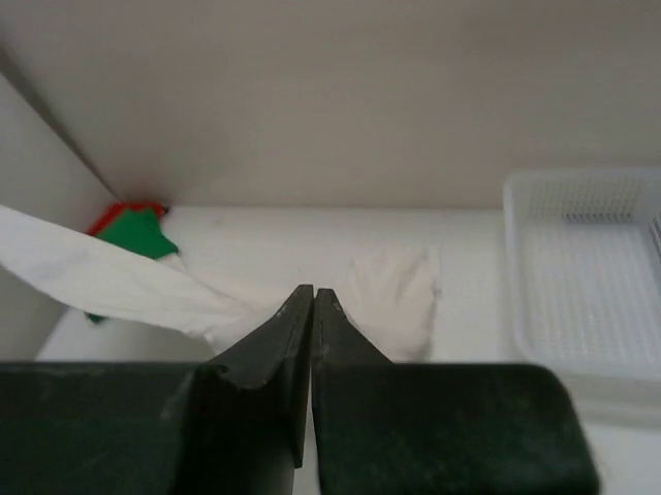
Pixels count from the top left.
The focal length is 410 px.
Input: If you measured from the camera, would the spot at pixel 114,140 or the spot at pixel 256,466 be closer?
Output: the spot at pixel 256,466
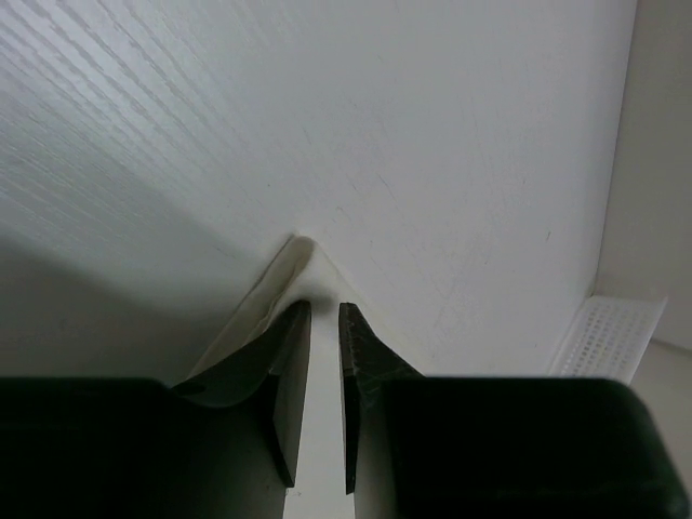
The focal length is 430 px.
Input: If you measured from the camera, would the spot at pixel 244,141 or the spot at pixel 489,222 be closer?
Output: the spot at pixel 244,141
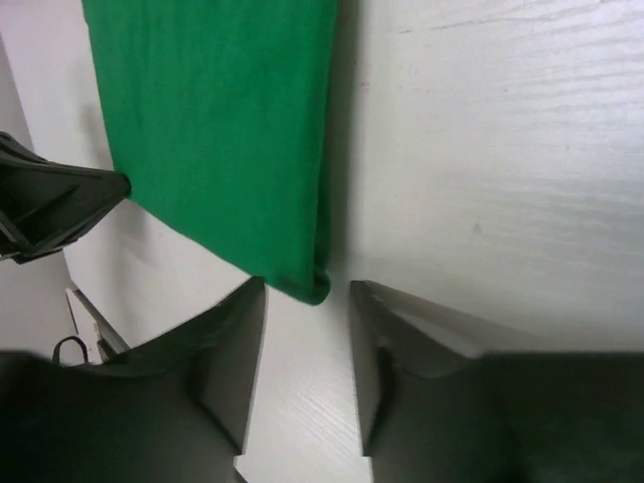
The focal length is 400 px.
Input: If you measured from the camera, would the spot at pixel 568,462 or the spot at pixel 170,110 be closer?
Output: the spot at pixel 568,462
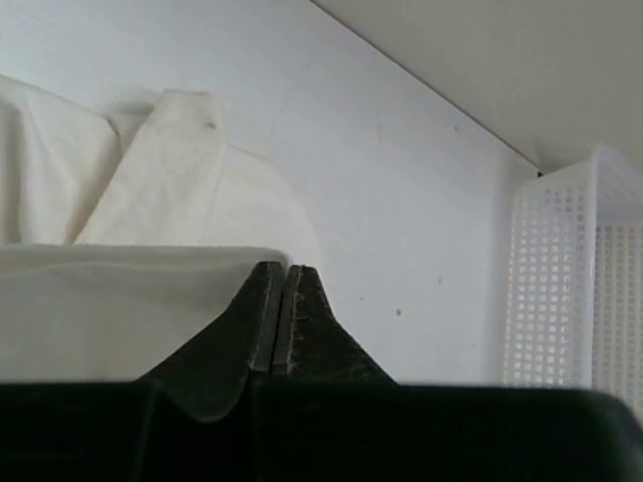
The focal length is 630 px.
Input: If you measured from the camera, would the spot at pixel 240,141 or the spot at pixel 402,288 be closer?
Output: the spot at pixel 240,141
